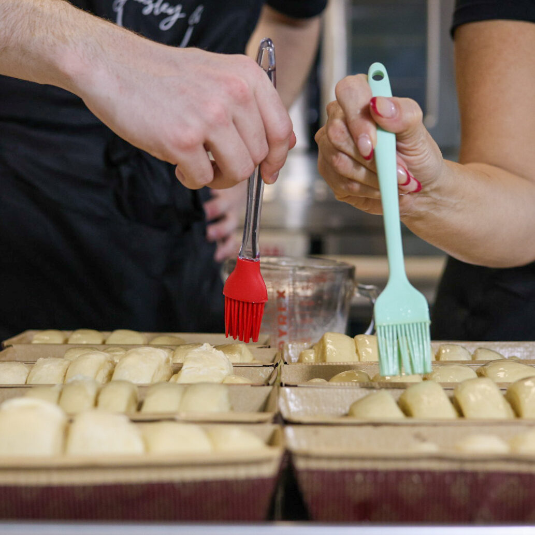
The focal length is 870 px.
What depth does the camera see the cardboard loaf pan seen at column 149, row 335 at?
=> Approx. 28.8 inches.
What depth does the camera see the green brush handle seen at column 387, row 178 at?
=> Approx. 22.4 inches.
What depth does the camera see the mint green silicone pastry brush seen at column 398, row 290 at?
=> Approx. 22.1 inches.
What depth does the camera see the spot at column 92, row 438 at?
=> Approx. 17.9 inches.
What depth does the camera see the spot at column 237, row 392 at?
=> Approx. 21.4 inches.
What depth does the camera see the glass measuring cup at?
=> Approx. 29.4 inches.
